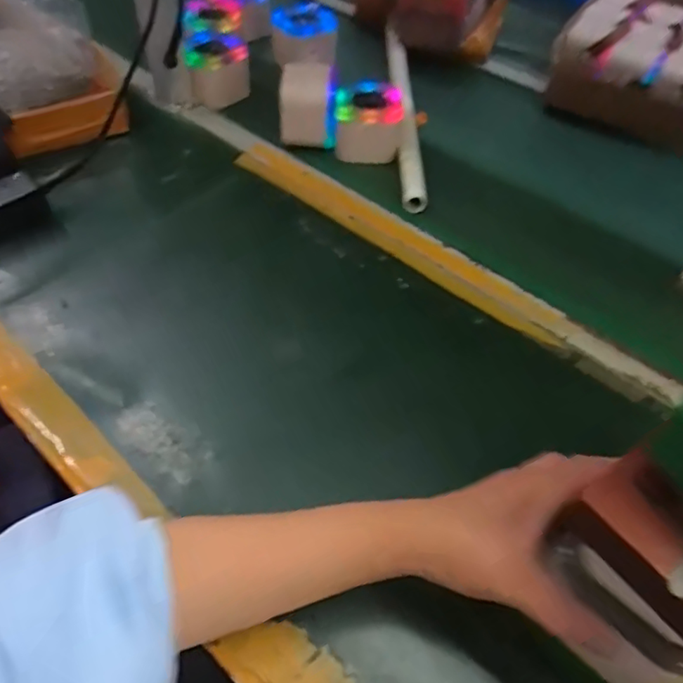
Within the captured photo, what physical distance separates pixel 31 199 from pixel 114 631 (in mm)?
497

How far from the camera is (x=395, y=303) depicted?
573 mm

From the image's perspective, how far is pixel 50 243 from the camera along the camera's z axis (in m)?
0.621

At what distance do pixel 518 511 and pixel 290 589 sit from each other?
5.59 inches

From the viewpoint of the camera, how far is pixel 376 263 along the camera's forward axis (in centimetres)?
60.4

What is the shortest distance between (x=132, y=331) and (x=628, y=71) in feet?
2.447

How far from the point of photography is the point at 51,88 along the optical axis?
0.711 m

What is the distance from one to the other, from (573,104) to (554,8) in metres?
0.510

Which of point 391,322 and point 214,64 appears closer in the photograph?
point 391,322

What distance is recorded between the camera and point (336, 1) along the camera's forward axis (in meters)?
1.069

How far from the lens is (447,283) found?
577mm

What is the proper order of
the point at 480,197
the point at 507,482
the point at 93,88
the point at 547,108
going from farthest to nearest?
1. the point at 547,108
2. the point at 93,88
3. the point at 480,197
4. the point at 507,482

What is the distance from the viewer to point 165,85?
2.505 feet

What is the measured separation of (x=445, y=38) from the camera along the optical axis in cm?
89.3

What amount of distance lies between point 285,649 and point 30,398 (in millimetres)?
305

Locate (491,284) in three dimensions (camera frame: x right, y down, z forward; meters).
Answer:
(0.160, -0.060, 0.588)

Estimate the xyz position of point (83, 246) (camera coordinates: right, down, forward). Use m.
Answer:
(-0.291, -0.107, 0.623)

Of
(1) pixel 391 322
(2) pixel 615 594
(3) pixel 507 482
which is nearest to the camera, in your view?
(2) pixel 615 594

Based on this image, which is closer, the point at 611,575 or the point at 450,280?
the point at 611,575

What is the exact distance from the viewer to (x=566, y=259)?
1.958 ft

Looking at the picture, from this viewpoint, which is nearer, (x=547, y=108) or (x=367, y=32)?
(x=547, y=108)

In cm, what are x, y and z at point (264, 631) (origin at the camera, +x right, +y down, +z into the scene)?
(-5.3, 19.9, 37.9)
